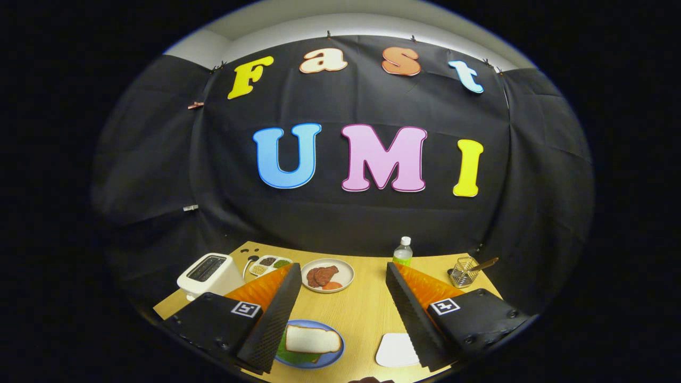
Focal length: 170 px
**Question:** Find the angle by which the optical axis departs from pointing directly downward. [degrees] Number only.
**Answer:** 78

